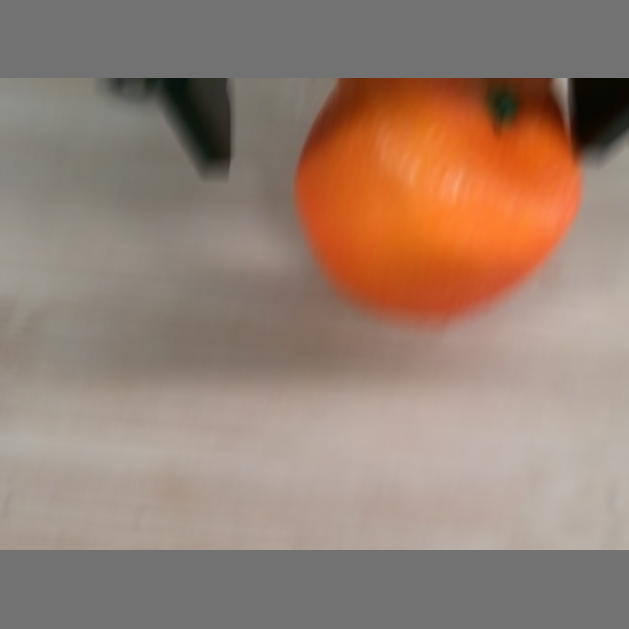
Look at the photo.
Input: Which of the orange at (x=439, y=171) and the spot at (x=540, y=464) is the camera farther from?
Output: the spot at (x=540, y=464)
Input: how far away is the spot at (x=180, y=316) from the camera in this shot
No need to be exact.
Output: around 18 centimetres
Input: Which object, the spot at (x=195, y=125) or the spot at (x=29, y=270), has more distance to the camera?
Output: the spot at (x=29, y=270)
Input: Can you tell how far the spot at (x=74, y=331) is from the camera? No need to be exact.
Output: around 18 centimetres
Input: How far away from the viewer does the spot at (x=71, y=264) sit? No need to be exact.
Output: around 18 centimetres
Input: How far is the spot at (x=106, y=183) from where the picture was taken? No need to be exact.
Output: around 19 centimetres
